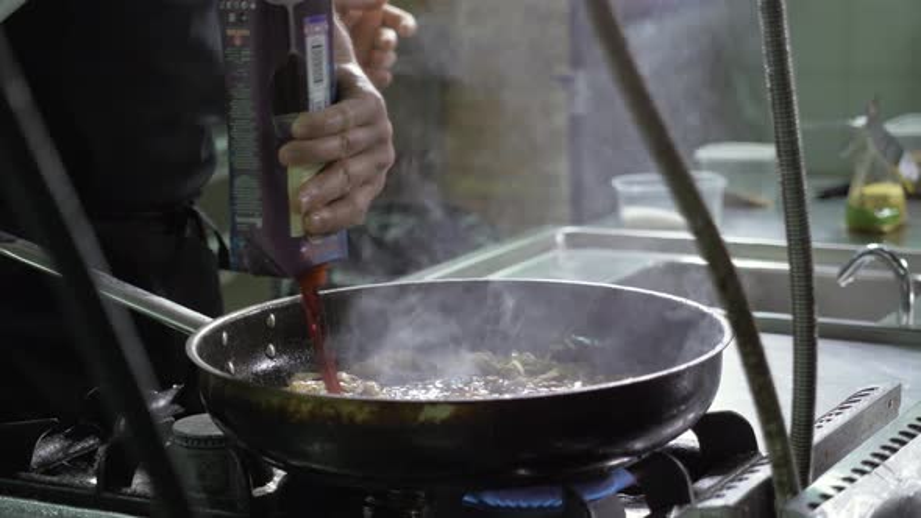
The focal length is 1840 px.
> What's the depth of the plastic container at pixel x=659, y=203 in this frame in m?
2.58
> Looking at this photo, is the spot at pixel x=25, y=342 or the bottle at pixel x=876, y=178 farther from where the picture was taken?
bottle at pixel x=876, y=178
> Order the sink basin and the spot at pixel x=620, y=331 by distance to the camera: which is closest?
spot at pixel x=620, y=331
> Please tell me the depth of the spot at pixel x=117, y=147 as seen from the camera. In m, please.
2.01
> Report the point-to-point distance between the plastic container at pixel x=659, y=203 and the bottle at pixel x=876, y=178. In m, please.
0.30
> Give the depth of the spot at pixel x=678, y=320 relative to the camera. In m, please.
1.59
